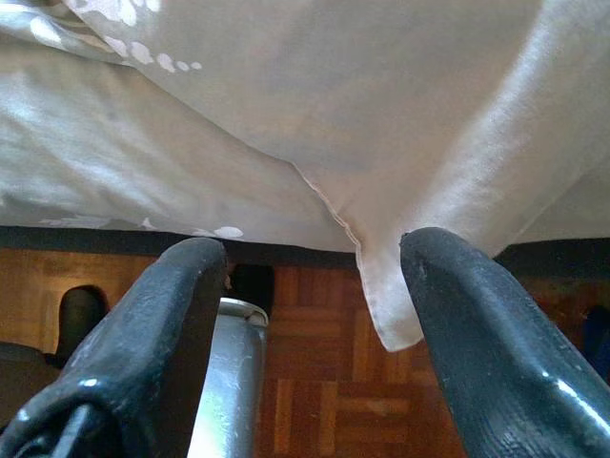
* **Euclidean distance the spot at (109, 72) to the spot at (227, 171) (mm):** 75
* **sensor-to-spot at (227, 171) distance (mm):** 219
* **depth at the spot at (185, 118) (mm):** 200
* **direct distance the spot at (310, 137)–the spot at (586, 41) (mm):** 104
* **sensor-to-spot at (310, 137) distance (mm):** 178
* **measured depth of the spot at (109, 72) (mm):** 191
